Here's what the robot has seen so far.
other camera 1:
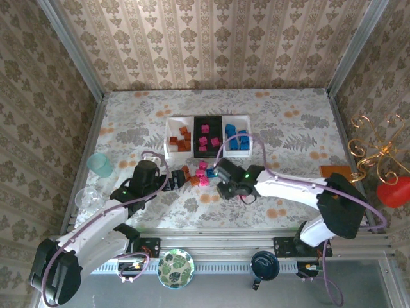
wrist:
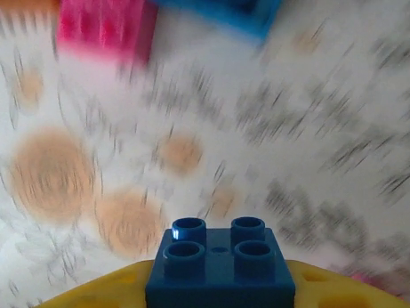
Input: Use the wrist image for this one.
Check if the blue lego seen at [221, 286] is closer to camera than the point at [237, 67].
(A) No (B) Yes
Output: B
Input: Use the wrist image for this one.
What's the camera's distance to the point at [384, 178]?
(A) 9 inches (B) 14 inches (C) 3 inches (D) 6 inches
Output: D
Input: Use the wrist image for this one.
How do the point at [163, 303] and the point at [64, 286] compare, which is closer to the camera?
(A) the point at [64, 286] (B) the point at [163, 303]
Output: B
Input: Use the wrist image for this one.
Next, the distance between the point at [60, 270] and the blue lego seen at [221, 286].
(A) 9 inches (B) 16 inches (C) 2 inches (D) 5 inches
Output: D
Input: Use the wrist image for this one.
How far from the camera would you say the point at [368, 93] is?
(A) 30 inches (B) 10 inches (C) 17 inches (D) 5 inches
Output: D
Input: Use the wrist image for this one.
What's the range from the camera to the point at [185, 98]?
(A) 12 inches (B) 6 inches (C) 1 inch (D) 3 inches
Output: B
